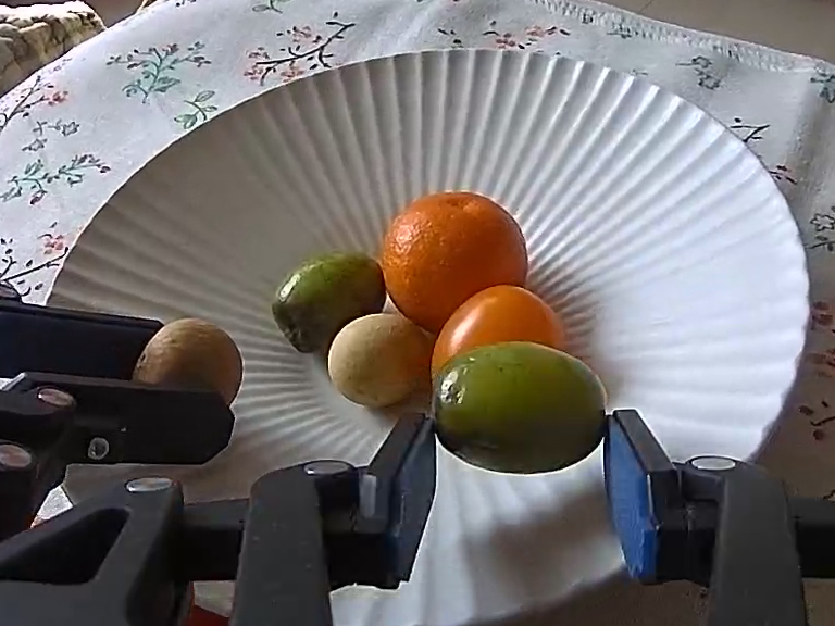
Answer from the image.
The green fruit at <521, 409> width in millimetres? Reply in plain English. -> Close to 30 mm.
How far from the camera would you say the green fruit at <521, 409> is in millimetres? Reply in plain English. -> Roughly 136 mm from the viewpoint.
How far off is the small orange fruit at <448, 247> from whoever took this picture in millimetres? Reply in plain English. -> Roughly 214 mm from the viewpoint.
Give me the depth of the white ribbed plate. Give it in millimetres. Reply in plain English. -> That's 227 mm.
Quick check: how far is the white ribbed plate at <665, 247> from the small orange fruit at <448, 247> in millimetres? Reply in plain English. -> Roughly 62 mm in a straight line.
